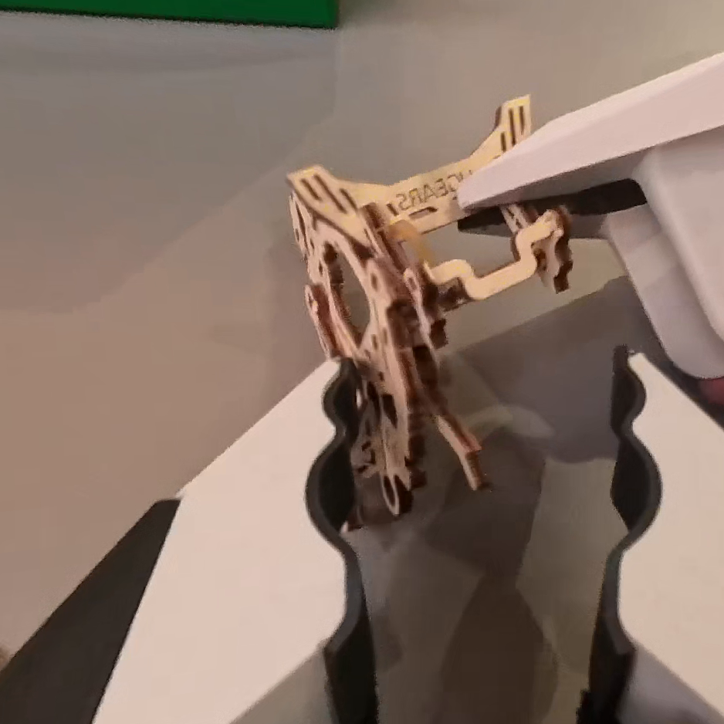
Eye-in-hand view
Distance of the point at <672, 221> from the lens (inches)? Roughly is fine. roughly 5 in
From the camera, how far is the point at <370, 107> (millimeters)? roughly 216 mm
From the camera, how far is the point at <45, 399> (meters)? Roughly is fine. roughly 0.18 m
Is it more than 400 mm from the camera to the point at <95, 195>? nope
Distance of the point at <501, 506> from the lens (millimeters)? roughly 156 mm
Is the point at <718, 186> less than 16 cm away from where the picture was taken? yep
